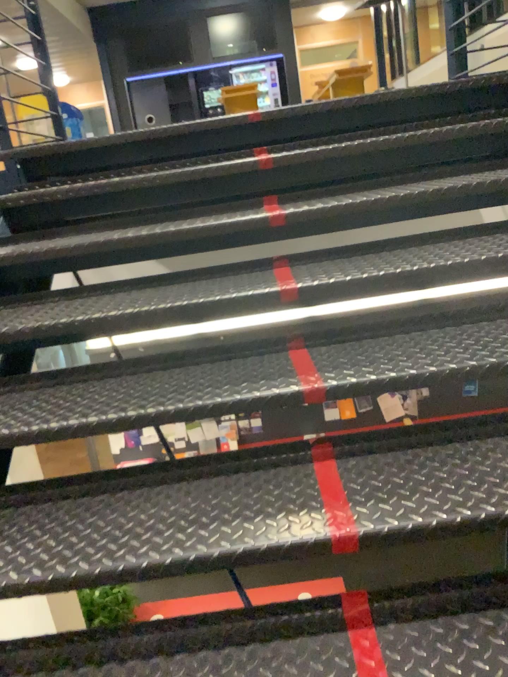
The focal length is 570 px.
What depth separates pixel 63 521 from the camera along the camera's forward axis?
3.87ft

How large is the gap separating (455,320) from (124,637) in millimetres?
1090

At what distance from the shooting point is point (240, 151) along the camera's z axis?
2.20 metres

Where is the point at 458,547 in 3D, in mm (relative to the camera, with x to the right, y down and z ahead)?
(380, 401, 1049)

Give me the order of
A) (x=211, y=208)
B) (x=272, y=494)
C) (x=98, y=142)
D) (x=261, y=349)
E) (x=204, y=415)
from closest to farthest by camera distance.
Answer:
(x=272, y=494) → (x=204, y=415) → (x=261, y=349) → (x=211, y=208) → (x=98, y=142)

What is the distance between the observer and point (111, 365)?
5.19 ft

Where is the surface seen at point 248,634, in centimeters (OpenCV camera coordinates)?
(-1, 56, 104)

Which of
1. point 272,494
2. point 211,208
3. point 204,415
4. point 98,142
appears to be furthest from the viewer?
point 98,142

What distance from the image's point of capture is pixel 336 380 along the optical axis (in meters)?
1.28

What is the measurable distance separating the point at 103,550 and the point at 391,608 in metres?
0.55

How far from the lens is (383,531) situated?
101 cm

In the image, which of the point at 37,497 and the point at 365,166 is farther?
the point at 365,166

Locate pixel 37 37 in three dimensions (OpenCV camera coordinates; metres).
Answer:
(-1.21, -1.65, 3.17)

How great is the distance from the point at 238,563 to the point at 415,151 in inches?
64.6

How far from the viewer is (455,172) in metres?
1.96

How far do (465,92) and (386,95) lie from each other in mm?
300

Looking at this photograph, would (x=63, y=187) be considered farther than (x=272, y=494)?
Yes

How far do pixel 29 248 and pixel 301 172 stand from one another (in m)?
0.98

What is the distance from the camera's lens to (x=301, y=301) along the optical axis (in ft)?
5.10

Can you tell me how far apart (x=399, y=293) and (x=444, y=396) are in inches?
14.7

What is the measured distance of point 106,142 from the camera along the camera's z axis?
7.54ft

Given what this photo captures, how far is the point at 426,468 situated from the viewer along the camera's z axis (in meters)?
1.17

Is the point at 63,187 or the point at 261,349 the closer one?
the point at 261,349
